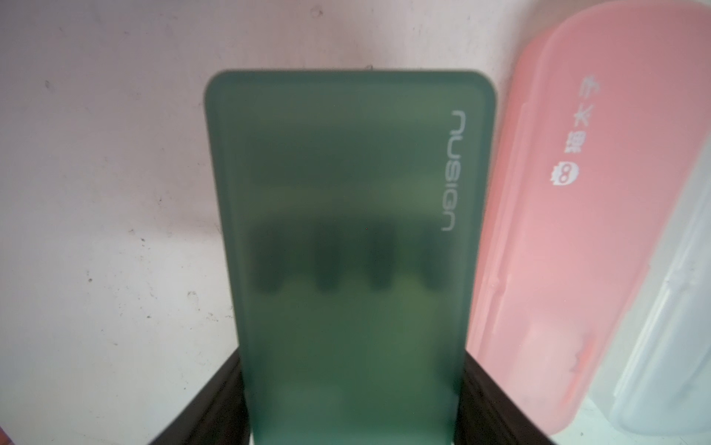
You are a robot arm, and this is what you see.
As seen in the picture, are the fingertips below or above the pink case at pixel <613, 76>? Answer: The fingertips appear below the pink case at pixel <613, 76> in the picture.
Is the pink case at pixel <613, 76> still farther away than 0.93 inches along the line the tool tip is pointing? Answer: Yes
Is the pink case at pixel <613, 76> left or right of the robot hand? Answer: Should be right.
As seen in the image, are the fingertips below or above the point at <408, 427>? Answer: In the image, the fingertips are above the point at <408, 427>.
